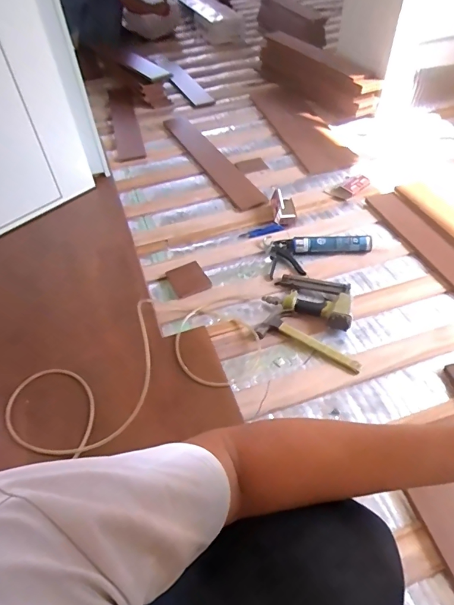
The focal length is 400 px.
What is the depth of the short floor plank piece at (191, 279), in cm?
131.0
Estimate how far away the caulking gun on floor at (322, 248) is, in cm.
136.8
